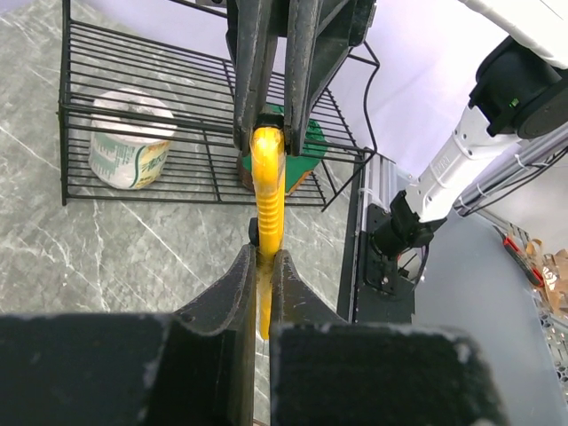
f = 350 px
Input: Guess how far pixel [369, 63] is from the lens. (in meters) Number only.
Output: 0.681
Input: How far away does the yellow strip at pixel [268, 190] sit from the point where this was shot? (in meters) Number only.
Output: 0.116
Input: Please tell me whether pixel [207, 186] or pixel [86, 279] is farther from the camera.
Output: pixel [207, 186]
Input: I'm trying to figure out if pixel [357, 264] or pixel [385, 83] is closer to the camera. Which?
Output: pixel [357, 264]
